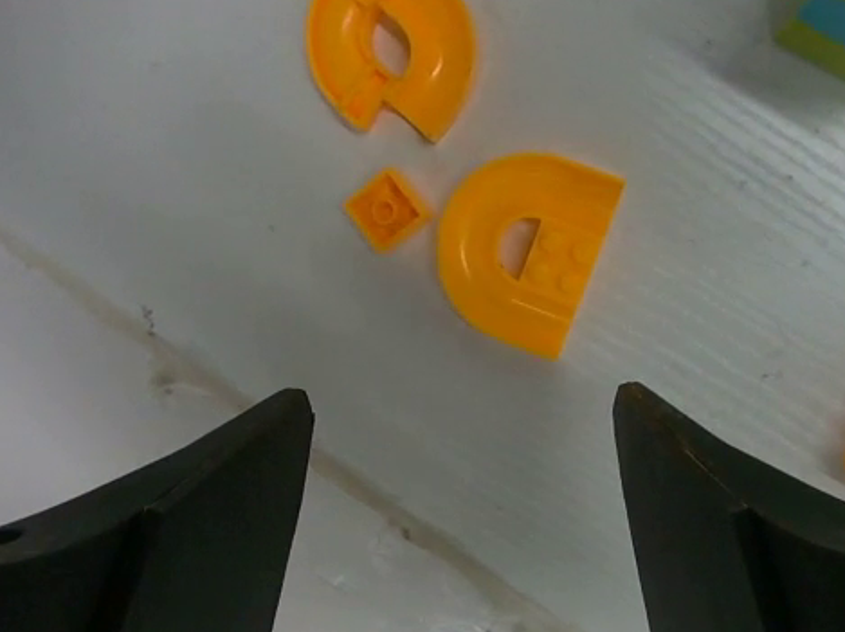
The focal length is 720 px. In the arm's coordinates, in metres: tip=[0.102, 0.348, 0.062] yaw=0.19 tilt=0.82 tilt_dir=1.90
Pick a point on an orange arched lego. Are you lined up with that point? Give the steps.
Orange arched lego: pixel (528, 312)
Going straight down, the gripper lands at: (490, 371)
Gap right in the image: about 0.011 m
Gap up in the image: about 0.016 m
Image right, in the arm's axes = (cos(yaw), sin(yaw)) = (cos(0.19), sin(0.19)) = (0.982, 0.189)
Image up, in the arm's axes = (-sin(yaw), cos(yaw)) = (-0.189, 0.982)
Move = gap right * image right + gap up * image up = 0.011 * (0.982, 0.189) + 0.016 * (-0.189, 0.982) = (0.008, 0.018) m
Target = tip + move = (0.102, 0.348) + (0.008, 0.018) = (0.110, 0.366) m
Length of the move = sqrt(0.008^2 + 0.018^2) = 0.01970 m
Lined up (within 0.02 m)? 0.01970 < 0.02, so yes
